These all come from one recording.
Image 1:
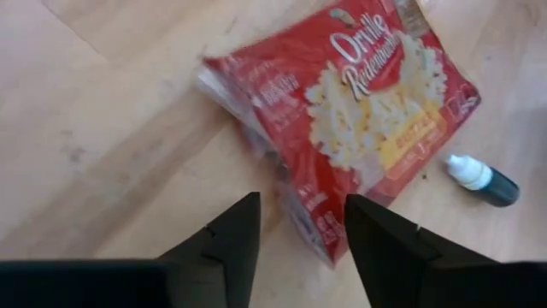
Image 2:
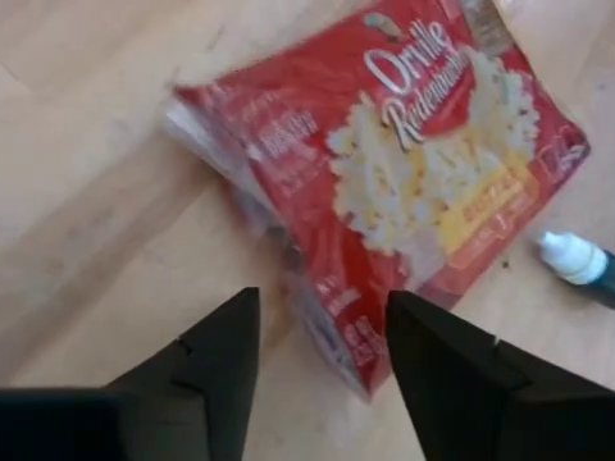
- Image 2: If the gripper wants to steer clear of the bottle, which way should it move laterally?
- left
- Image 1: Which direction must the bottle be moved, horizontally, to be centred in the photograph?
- left
